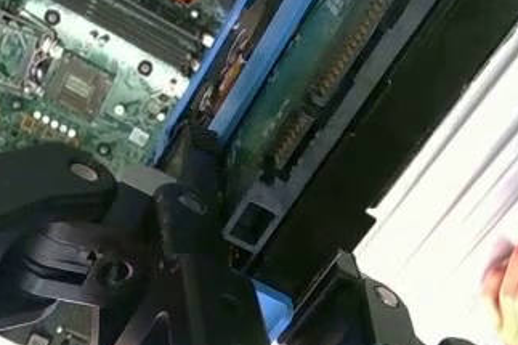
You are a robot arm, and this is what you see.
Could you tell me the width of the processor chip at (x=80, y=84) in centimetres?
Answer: About 4.0cm.
